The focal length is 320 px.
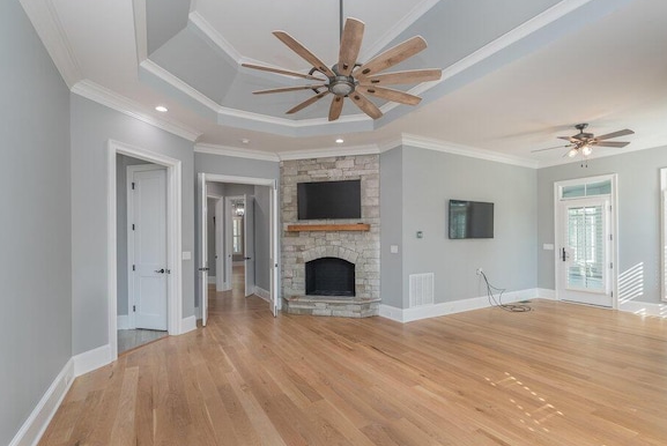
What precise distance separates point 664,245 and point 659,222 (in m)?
0.39

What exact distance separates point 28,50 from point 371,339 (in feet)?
13.7

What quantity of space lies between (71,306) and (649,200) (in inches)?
322

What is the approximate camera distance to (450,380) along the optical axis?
9.62ft

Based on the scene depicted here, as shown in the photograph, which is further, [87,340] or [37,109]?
[87,340]

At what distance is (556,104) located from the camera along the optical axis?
3.68m

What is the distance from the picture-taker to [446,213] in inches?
214

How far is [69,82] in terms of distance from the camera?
3088mm

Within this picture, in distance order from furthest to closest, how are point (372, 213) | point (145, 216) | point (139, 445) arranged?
1. point (372, 213)
2. point (145, 216)
3. point (139, 445)

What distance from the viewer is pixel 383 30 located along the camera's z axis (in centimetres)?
335

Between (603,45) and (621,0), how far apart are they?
19.0 inches

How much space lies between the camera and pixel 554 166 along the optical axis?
21.1ft

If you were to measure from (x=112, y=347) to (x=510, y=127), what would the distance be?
569 cm

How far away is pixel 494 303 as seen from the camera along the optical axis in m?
5.89

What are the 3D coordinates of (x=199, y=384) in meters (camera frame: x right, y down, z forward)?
(-1.22, 1.48, 2.93)

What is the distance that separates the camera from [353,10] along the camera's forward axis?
308 centimetres

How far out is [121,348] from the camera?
3.84 m

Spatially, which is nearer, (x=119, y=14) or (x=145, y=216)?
(x=119, y=14)

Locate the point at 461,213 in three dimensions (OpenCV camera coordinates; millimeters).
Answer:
(2259, -169, 5522)

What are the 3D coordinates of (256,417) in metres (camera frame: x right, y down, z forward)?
(-0.58, 1.47, 2.38)

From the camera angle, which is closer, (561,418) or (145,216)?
(561,418)

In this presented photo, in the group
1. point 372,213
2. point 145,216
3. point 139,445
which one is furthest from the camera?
point 372,213

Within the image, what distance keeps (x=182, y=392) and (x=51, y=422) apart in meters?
0.85
